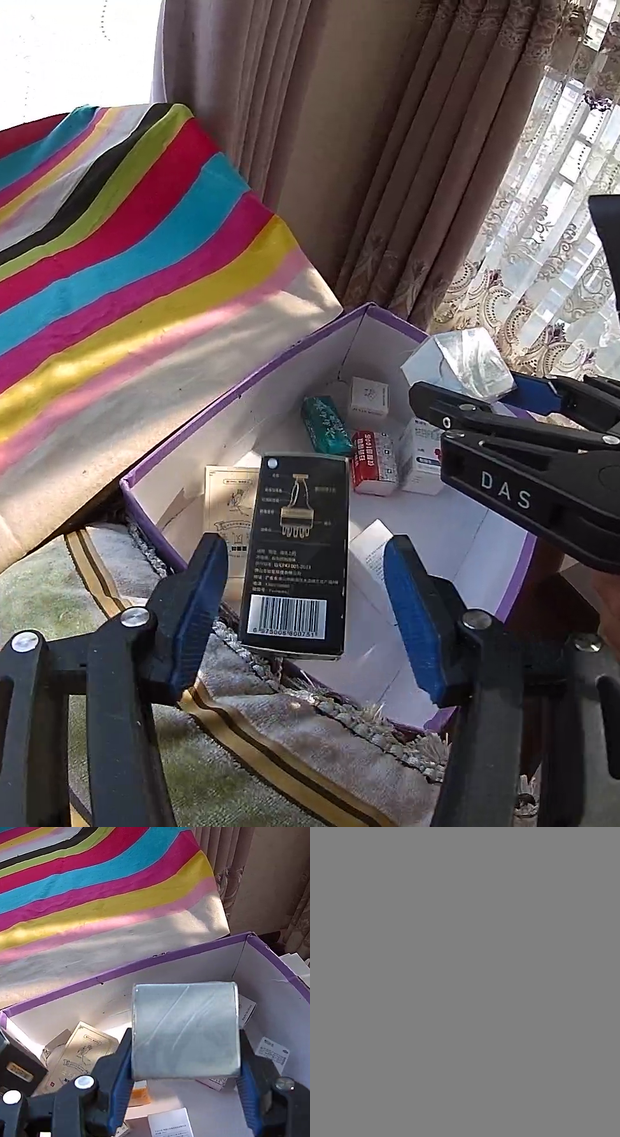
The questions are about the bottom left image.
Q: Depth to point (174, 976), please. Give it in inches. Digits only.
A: 11
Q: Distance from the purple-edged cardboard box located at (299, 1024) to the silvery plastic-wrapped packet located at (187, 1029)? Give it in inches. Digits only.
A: 8
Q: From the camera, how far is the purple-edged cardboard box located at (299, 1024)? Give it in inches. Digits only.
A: 10
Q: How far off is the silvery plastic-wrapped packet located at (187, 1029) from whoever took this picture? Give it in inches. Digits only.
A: 4
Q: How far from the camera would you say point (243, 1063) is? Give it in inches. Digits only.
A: 4
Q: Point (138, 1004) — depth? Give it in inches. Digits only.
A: 4
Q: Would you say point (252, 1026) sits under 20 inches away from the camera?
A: Yes
